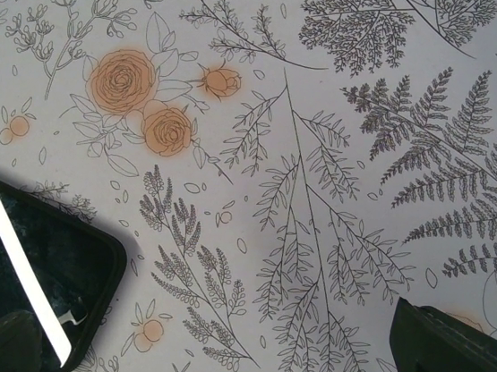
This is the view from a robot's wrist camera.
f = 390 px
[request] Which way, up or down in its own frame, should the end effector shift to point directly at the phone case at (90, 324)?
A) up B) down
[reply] B) down
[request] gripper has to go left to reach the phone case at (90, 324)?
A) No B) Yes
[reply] B) Yes
